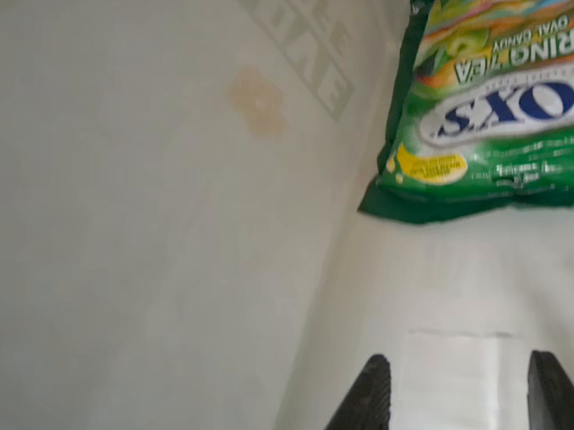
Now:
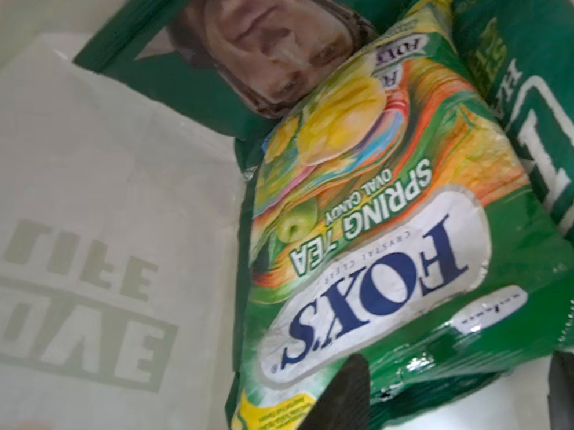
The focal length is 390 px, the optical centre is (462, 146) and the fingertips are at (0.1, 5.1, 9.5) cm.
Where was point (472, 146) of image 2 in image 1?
out of view
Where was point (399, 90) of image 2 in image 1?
out of view
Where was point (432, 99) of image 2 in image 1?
out of view
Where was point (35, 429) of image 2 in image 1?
[277, 92]
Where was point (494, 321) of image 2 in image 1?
out of view
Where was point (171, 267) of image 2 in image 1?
[357, 46]
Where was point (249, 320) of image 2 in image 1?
[408, 103]
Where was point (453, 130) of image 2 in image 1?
out of view
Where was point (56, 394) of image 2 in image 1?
[289, 79]
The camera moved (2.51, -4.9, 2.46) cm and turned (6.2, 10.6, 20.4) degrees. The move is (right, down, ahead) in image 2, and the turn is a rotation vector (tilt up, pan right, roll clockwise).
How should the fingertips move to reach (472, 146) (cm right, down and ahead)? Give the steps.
Match in image 1: out of view, so can't triangulate
Estimated depth ≈ 13.4 cm
Right of the camera = (x - centre x) · depth / focal length = (472 - 462) · 13.4 / 390 = 0.3 cm
Down from the camera = (y - centre y) · depth / focal length = (146 - 146) · 13.4 / 390 = 0.0 cm
Offset = (right, down, depth) - fingertips = (0.3, 0.0, 13.4) - (0.1, 5.1, 9.5) = (0.2, -5.1, 3.9) cm
Between the fingers? no
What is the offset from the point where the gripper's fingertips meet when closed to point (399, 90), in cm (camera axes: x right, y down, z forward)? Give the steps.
Match in image 1: out of view, so can't triangulate
Estimated depth ≈ 16.2 cm
Right of the camera = (x - centre x) · depth / focal length = (399 - 462) · 16.2 / 390 = -2.6 cm
Down from the camera = (y - centre y) · depth / focal length = (90 - 146) · 16.2 / 390 = -2.3 cm
Offset = (right, down, depth) - fingertips = (-2.6, -2.3, 16.2) - (0.1, 5.1, 9.5) = (-2.7, -7.4, 6.7) cm
Between the fingers? no
